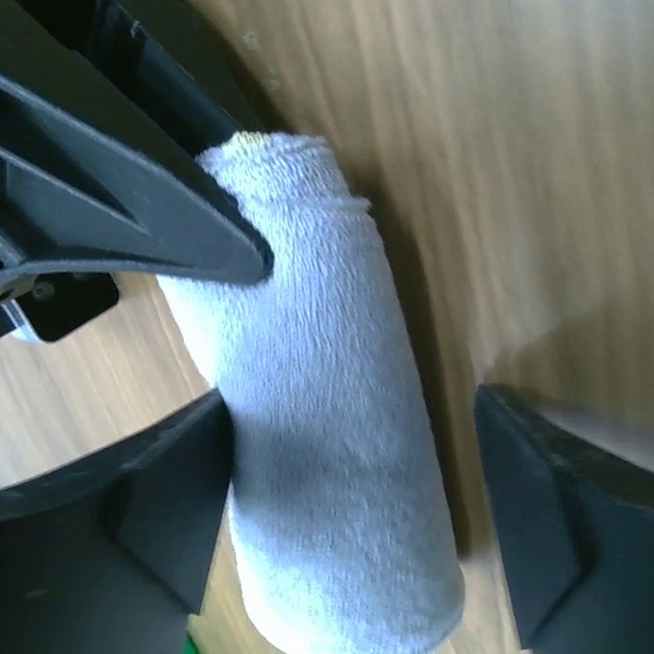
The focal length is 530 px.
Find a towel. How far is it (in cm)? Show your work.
Pixel: (342, 538)
Edges: (233, 419), (416, 371)
Span in pixels = √((416 - 233)² + (419 - 371)²) = 189 px
Physical span ≈ 4.8 cm
Depth = focal length · physical span / span in pixels = 530 · 4.8 / 189 = 13.5 cm
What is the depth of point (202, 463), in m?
0.118
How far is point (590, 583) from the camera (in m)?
0.072
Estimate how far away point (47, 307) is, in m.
0.219
